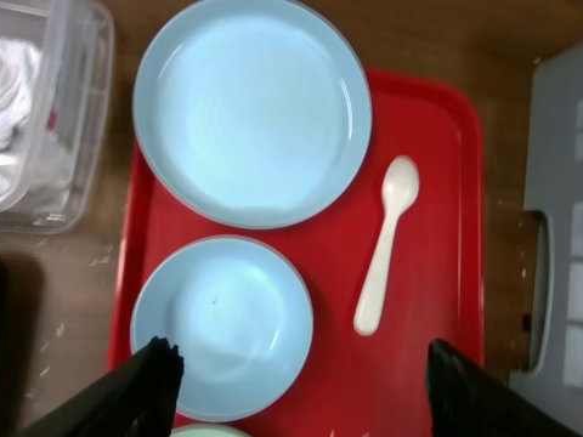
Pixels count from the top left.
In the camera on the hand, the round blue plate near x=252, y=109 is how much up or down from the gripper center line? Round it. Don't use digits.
up one centimetre
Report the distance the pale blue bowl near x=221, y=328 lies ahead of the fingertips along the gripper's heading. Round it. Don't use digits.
seventeen centimetres
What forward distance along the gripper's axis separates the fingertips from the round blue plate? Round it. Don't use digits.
twenty-six centimetres
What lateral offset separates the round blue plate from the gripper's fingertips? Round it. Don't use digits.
left four centimetres
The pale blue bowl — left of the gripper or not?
yes
